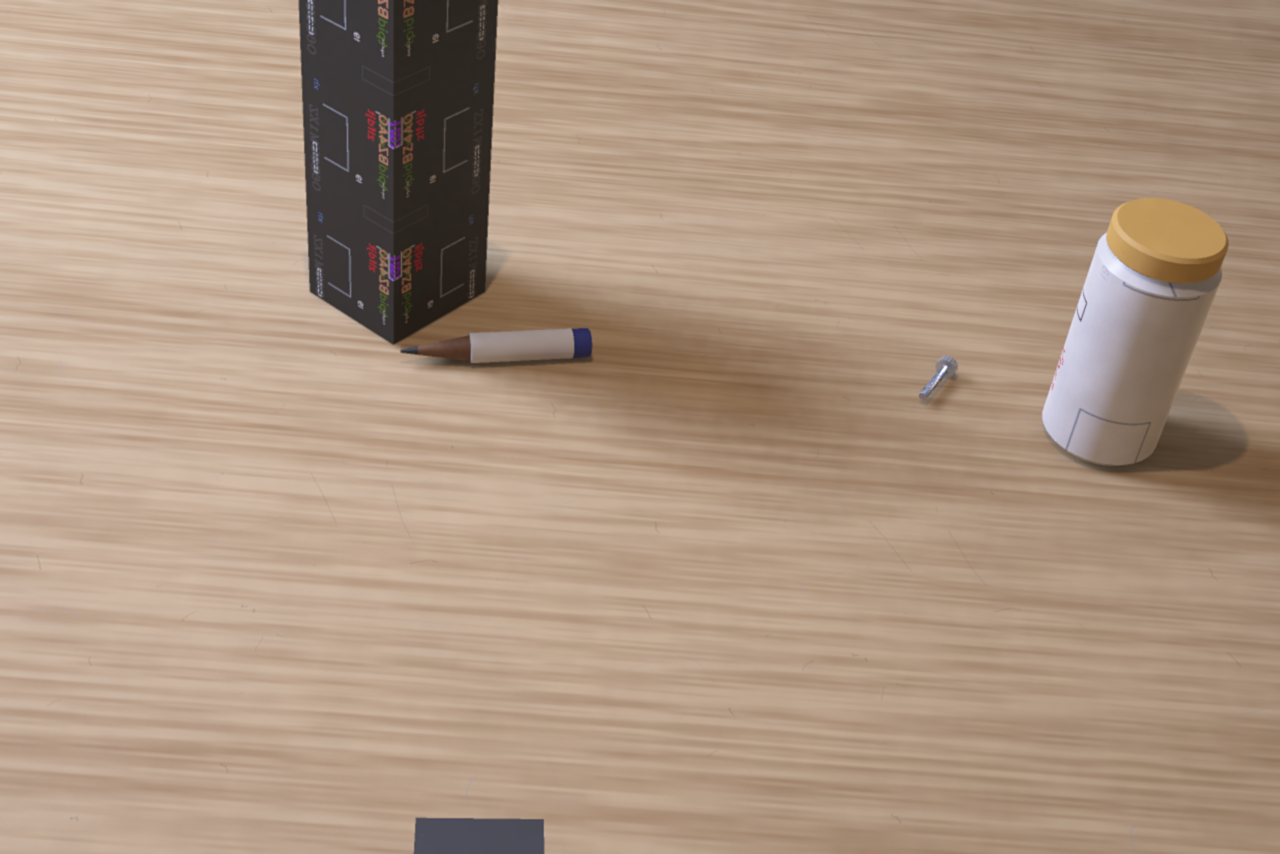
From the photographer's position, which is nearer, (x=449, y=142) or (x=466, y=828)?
(x=466, y=828)

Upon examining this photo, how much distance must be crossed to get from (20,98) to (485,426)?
1.428 feet

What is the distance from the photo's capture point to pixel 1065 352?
883mm

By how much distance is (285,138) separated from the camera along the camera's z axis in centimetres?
107.1

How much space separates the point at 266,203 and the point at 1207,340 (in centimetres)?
57.5

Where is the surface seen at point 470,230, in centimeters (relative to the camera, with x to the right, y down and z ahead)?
(-9.4, -10.9, 92.3)

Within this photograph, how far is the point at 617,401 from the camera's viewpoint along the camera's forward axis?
90.0 centimetres

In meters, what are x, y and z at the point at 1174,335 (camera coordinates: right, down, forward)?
(0.269, -0.046, 0.835)

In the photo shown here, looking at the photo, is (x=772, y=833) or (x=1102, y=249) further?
(x=1102, y=249)

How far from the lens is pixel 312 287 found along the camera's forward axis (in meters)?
0.943

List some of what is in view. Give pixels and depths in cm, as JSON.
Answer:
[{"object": "bolt", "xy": [943, 371], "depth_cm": 93.6}]

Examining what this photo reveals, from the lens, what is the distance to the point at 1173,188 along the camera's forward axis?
113.3 cm

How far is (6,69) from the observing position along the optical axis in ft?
3.620

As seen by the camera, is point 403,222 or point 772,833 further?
point 403,222

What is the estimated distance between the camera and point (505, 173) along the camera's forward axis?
1.065 m

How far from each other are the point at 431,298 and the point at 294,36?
349 millimetres

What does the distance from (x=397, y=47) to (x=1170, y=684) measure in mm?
477

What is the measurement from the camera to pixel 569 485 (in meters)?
0.845
